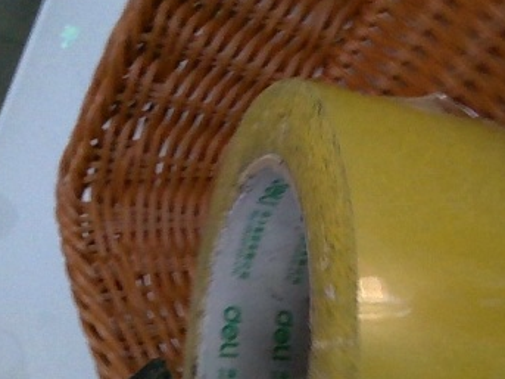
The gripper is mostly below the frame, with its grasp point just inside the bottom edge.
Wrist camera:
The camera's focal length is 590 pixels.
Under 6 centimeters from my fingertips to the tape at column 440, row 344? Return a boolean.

True

